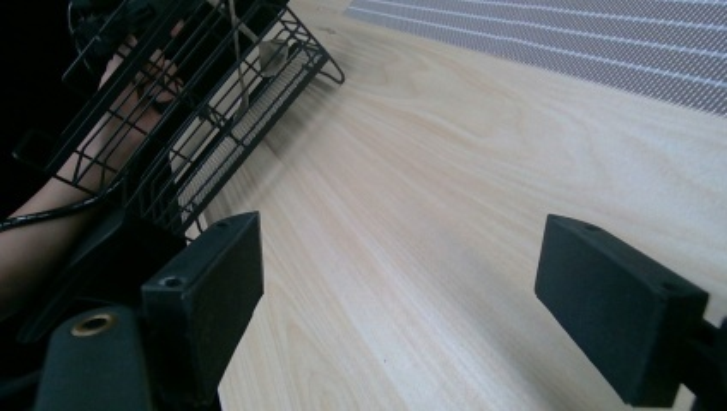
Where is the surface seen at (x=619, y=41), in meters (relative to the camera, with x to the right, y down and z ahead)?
(0.127, -0.081, 0.183)

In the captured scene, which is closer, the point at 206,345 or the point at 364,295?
the point at 206,345

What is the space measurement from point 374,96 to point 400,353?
0.639ft

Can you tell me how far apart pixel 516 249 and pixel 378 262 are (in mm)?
76

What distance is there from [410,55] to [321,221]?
0.15m

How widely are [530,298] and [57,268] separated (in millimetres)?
550

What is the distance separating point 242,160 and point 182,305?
0.879 ft

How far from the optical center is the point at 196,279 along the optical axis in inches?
2.59

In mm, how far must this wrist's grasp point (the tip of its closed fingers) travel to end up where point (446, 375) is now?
86

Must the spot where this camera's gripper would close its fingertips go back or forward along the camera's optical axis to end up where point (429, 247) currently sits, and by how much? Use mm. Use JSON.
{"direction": "forward", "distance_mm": 83}

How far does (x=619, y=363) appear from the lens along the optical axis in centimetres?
7.3

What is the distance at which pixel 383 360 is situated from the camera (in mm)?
181

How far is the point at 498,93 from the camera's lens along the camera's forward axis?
0.22 metres

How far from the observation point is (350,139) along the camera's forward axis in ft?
0.94

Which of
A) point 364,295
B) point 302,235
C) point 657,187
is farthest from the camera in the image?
point 302,235

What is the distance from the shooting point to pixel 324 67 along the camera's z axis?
1.211 ft

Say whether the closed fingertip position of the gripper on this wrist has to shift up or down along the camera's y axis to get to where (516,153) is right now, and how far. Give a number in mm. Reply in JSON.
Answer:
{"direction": "up", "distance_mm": 33}

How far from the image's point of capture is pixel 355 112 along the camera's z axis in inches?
11.76

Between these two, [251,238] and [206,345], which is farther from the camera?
[251,238]

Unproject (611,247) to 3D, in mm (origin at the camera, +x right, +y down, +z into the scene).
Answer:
(52, 9, 78)

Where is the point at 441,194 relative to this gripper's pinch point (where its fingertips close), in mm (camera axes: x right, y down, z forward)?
(35, -13, 95)

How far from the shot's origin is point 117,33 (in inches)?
14.53

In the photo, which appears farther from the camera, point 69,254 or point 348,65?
point 69,254

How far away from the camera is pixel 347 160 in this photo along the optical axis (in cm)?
27.6

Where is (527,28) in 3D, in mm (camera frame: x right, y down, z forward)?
(100, -108, 226)

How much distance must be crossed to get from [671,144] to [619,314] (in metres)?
0.11

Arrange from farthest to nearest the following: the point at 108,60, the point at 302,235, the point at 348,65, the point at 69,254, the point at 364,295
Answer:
the point at 69,254 → the point at 108,60 → the point at 348,65 → the point at 302,235 → the point at 364,295
